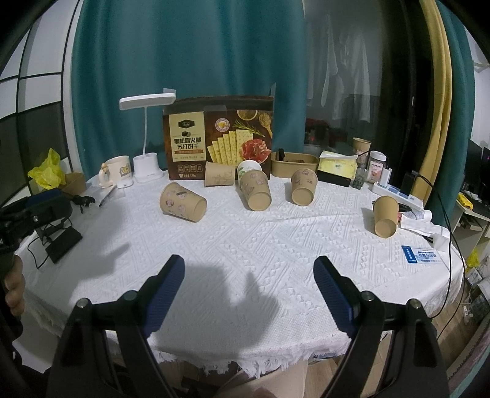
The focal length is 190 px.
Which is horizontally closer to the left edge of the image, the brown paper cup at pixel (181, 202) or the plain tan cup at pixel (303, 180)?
The brown paper cup.
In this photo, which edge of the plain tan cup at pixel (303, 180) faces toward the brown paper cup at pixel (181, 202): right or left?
Left.
